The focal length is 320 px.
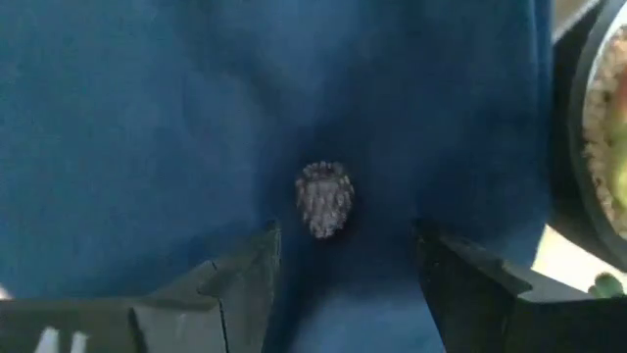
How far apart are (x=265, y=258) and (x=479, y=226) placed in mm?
73

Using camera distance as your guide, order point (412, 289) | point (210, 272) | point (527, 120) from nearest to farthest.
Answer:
point (210, 272) < point (527, 120) < point (412, 289)

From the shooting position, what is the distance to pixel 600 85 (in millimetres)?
81

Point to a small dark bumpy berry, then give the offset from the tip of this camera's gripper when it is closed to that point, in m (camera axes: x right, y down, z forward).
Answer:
(323, 199), offset (-0.009, -0.011, 0.000)

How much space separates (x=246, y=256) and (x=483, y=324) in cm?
5.4

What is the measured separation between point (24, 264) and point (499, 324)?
0.121 meters

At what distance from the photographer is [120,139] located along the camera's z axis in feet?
0.298

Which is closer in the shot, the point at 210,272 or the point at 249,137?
the point at 210,272

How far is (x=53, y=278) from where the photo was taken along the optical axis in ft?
0.296

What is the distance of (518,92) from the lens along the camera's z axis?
90 millimetres

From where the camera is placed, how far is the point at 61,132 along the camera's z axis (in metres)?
0.086

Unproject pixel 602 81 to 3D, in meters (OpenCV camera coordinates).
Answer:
(0.072, -0.024, 0.080)

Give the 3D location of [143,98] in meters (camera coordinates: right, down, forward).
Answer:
(-0.052, -0.023, 0.092)

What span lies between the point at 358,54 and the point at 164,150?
0.067 meters

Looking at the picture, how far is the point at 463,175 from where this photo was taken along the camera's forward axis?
0.104 m

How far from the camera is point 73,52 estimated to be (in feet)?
0.279

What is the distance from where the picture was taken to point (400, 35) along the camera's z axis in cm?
9.8
